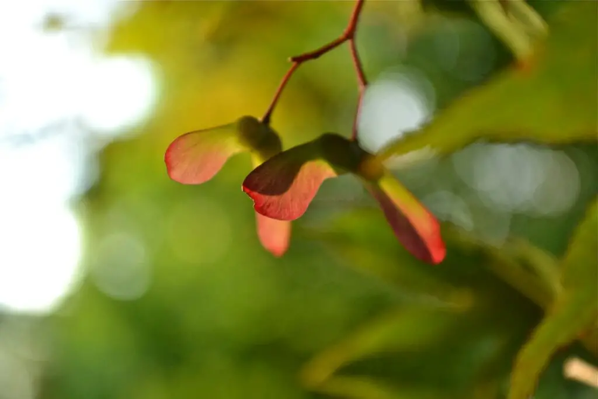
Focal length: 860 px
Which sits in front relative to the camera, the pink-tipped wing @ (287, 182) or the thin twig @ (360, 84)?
pink-tipped wing
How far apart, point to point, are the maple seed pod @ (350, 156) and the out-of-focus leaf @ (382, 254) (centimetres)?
6.1
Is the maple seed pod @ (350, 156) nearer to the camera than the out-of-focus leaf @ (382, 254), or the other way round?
maple seed pod
